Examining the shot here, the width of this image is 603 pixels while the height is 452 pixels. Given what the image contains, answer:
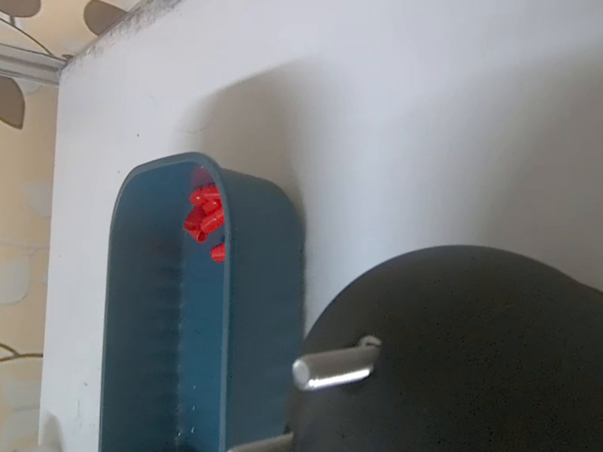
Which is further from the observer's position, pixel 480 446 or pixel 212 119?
pixel 212 119

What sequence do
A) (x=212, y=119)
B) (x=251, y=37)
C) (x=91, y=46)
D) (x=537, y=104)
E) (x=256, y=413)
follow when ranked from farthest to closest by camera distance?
(x=91, y=46), (x=212, y=119), (x=251, y=37), (x=256, y=413), (x=537, y=104)

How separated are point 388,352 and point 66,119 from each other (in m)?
0.67

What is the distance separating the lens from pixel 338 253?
1.014 ft

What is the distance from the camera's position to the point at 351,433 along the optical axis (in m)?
0.14

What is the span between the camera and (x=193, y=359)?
0.41 metres

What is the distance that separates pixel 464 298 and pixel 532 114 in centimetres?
11.8

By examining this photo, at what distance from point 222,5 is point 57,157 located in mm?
421

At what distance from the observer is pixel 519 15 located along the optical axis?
0.24 metres

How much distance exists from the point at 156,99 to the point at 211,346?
0.23 m

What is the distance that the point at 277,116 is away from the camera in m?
0.35

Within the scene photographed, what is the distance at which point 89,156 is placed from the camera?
2.013 feet

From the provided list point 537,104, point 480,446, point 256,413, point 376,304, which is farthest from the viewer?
point 256,413

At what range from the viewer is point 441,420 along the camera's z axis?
13.4 centimetres

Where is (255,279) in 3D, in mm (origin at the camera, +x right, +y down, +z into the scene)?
(-26, 27, 293)

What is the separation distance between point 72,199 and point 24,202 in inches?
6.43

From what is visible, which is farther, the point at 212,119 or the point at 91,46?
the point at 91,46

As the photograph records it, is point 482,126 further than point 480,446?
Yes

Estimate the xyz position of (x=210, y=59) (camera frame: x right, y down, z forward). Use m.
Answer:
(-0.075, -0.127, 0.421)

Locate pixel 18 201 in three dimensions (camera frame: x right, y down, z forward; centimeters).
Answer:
(-42.6, -3.4, 75.7)

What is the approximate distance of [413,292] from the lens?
15.2 centimetres

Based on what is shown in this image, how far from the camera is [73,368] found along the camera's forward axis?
2.041ft

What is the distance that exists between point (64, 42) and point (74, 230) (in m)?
0.25
